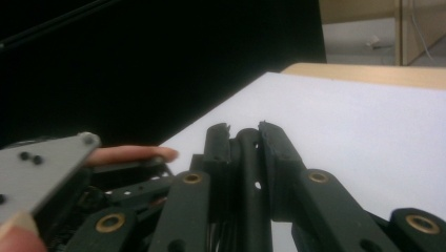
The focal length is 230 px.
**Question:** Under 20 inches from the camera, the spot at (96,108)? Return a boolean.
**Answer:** false

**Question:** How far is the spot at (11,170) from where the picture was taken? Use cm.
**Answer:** 11.5

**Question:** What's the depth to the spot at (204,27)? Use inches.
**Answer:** 41.4

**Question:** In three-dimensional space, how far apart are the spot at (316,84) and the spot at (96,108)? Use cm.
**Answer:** 66.5

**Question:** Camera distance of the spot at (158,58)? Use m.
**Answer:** 0.927

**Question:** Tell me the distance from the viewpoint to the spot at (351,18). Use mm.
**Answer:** 1559

